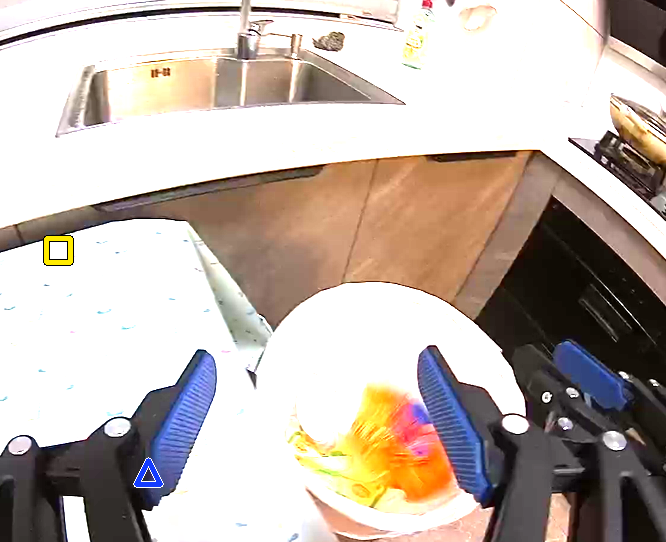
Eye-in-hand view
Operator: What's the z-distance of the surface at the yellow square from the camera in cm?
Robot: 30.7
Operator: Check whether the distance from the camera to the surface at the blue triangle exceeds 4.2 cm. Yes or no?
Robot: Yes.
